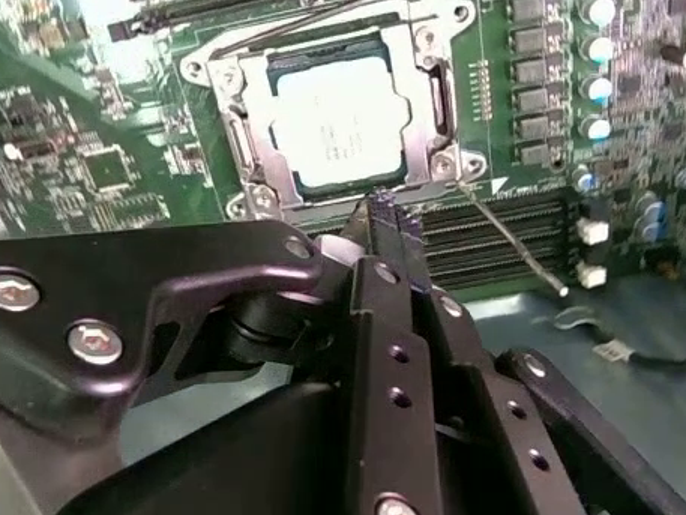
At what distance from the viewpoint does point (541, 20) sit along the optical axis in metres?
0.203

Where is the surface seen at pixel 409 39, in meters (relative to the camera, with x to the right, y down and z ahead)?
(0.022, -0.073, 0.202)

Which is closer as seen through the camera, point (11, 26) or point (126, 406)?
point (126, 406)

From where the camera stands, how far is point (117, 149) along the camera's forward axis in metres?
0.226

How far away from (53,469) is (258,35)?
0.558 feet

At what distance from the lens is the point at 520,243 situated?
0.245m

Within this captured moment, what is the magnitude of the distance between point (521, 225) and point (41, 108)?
18.9 cm

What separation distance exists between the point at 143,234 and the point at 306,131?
0.130 meters

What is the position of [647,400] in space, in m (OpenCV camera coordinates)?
(0.104, 0.049, 0.202)

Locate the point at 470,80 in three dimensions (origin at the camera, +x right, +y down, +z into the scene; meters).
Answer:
(0.045, -0.063, 0.215)

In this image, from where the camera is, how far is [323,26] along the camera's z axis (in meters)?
0.203

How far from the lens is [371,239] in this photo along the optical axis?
0.139 meters

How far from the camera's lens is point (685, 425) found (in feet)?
0.624

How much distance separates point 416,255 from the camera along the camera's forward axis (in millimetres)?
139

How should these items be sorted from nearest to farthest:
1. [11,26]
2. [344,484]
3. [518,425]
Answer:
[344,484]
[518,425]
[11,26]

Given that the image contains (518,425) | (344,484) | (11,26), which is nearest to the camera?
(344,484)

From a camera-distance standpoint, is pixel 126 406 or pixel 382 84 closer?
pixel 126 406

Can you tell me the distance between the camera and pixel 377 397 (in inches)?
3.10

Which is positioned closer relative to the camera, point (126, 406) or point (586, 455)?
point (126, 406)

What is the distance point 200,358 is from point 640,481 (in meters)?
0.076

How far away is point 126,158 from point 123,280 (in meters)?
0.160

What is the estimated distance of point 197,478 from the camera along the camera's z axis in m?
0.064
